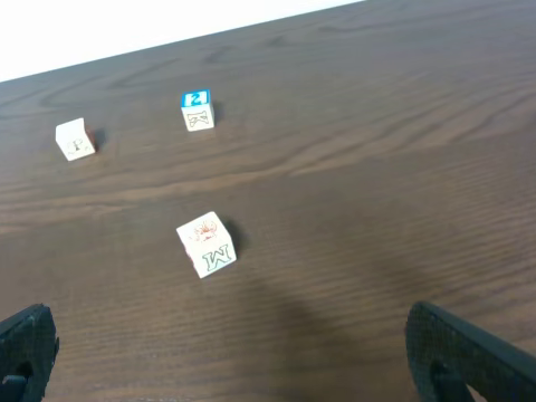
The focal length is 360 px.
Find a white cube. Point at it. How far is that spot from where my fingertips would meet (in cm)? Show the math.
Where the fingertips would meet: pixel (224, 332), depth ≈ 9.5 cm
White cube: pixel (198, 111), depth ≈ 37.2 cm
Ahead = object depth − fingertip depth = 37.2 − 9.5 = 27.7 cm
Right of the fingertips ≈ -2.8 cm
Down from the fingertips ≈ -12.6 cm
Total distance = √(ahead² + right² + down²) = √(27.7² + (-2.8)² + (-12.6)²) = 30.6 cm
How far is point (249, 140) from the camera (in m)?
0.363
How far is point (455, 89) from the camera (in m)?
0.364
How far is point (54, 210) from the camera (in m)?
0.340
